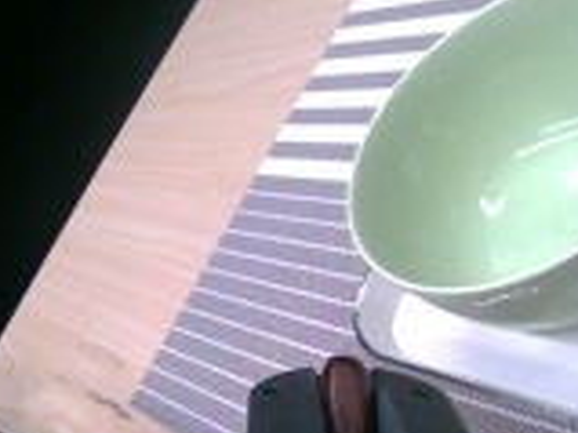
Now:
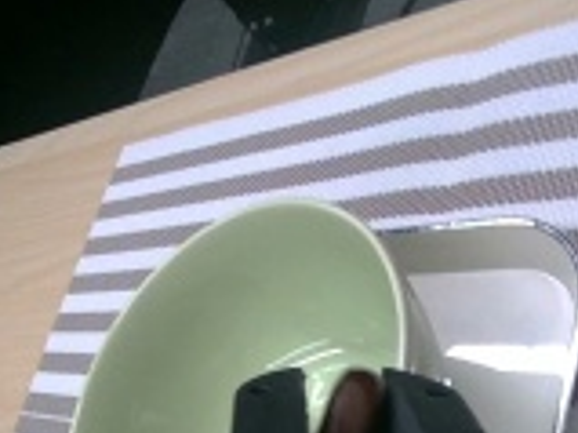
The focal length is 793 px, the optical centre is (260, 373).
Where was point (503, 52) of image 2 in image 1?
out of view
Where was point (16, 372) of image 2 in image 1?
[243, 158]
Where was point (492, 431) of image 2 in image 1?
out of view
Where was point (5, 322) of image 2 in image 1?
[234, 116]
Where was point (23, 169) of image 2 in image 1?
out of view
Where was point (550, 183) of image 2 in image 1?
out of view
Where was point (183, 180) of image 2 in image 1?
out of view
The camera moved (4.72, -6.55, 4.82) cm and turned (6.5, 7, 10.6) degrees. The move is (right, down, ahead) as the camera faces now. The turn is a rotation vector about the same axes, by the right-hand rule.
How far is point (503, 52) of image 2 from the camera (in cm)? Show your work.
Match in image 1: out of view, so can't triangulate
Depth: about 29.0 cm
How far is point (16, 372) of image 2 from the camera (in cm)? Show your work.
Match in image 1: (243, 158)
Lens distortion: small
Corrected for the turn = (243, 158) rotated by (-6.5, -7, -10.6) degrees = (117, 265)
Parallax in y = 265 - 372 = -107 px
Pixels from centre = 265 - 373 = -108 px
Depth = (focal length * move down - pixels from centre * move ahead) / parallax = (793 * (-6.55) - (-108) * 4.82) / (-107) = (-5194.15 - (-520.56)) / (-107) = -4673.59 / (-107) = 43.7 cm
